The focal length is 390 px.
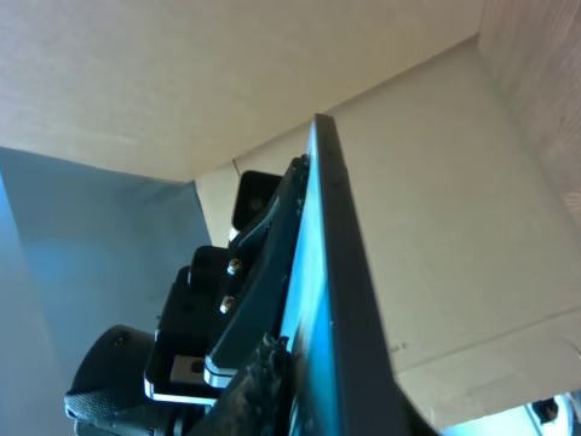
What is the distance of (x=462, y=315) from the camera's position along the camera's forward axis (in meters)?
0.811

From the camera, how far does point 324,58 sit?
2.175ft

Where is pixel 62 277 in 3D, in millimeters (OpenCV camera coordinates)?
(-1152, 304, 2093)

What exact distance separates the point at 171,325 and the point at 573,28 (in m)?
0.553

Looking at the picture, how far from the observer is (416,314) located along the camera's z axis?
0.837m

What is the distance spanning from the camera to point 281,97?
0.739 m

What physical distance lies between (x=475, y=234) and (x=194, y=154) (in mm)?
617

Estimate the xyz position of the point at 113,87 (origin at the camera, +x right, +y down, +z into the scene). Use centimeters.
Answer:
(-23.6, -17.5, 54.6)

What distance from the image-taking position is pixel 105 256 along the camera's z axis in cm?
230.8

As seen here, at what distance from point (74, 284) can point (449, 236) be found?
6.495ft

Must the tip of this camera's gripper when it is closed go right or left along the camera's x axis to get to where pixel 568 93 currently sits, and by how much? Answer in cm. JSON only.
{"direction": "right", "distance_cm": 39.5}

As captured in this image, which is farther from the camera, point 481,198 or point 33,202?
point 33,202

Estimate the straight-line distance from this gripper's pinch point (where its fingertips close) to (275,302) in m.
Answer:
0.046

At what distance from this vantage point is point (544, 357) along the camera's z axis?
75.9cm

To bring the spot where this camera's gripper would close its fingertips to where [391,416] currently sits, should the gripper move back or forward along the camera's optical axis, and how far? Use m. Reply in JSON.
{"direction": "back", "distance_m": 0.041}

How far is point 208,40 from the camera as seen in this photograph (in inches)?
20.58

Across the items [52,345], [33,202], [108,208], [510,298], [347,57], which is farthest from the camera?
[108,208]

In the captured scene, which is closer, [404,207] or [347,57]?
[347,57]

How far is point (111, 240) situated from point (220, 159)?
1.712 metres

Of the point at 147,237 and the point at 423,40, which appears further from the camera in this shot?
the point at 147,237

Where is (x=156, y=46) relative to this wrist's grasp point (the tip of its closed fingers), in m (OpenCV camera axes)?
(-0.173, -0.247, 0.405)

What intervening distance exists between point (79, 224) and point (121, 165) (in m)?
1.723

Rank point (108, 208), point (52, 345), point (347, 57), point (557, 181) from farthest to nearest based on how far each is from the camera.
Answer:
point (108, 208), point (52, 345), point (557, 181), point (347, 57)

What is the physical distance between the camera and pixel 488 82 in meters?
0.800

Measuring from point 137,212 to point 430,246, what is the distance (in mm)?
2142

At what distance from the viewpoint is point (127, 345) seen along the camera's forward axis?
23.7 centimetres

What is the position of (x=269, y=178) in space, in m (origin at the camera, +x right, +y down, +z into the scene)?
(-0.012, -0.024, 0.238)
